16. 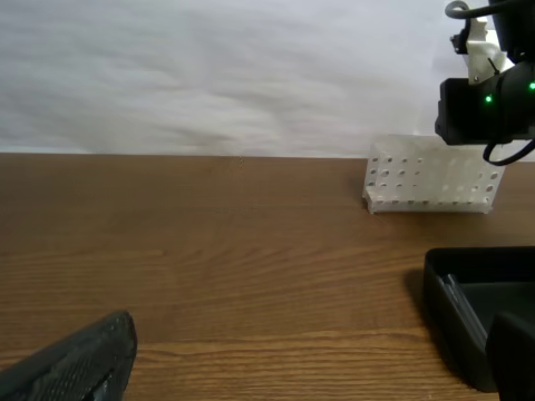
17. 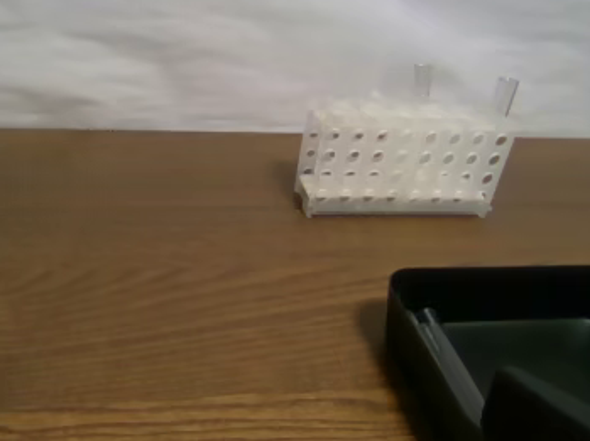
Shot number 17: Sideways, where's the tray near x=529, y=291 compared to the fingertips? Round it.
21 cm right
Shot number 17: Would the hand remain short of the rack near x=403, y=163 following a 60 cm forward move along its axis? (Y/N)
N
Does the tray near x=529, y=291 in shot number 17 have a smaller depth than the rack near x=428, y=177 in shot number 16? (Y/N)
Y
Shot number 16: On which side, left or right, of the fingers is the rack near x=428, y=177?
right
